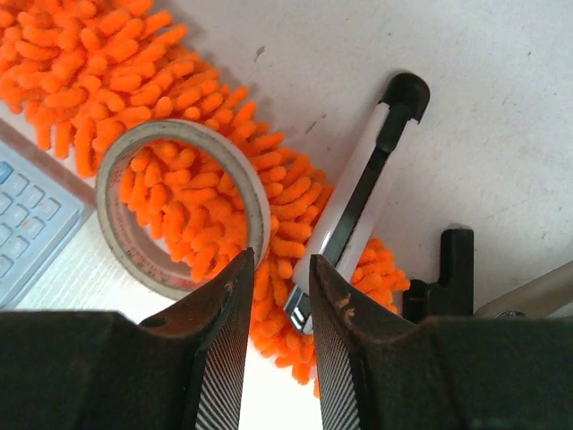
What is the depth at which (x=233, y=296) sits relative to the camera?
0.095 meters

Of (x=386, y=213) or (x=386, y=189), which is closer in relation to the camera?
(x=386, y=189)

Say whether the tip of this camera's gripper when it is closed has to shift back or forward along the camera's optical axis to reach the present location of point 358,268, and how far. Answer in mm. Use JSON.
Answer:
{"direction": "forward", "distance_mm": 34}

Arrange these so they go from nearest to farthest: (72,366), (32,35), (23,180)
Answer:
(72,366) < (32,35) < (23,180)

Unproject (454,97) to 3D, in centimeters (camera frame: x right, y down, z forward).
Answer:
(10.9, -7.9, 22.8)

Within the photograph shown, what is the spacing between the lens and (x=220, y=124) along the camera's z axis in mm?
179

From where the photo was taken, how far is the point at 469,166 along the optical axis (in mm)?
227

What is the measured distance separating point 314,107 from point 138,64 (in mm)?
102

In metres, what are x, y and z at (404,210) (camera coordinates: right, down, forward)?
(0.075, -0.006, 0.222)

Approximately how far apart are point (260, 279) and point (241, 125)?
78 mm

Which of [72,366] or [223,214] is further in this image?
[223,214]

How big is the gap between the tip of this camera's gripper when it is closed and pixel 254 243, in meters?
0.021

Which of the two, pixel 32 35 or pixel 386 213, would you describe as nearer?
pixel 32 35

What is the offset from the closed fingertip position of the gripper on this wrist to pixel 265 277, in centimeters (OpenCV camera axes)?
(-0.8, 1.2, 2.7)

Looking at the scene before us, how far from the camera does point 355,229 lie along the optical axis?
18.2 centimetres

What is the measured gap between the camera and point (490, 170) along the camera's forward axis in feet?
0.748

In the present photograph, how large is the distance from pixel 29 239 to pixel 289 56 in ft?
0.600

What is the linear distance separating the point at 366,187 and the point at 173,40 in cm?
12.8

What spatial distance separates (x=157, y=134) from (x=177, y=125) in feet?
0.038

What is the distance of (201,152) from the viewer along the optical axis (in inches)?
6.73

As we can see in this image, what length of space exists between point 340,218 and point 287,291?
4.6 centimetres

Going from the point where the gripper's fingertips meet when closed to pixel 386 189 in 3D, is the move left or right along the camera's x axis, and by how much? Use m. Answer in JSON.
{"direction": "right", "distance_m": 0.056}

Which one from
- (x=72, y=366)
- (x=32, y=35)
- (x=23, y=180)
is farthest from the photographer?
(x=23, y=180)

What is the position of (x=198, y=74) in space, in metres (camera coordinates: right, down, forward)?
(-0.046, -0.076, 0.187)

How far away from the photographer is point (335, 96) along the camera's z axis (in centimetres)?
22.2

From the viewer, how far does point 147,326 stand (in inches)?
2.88

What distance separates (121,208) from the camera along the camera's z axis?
0.628ft
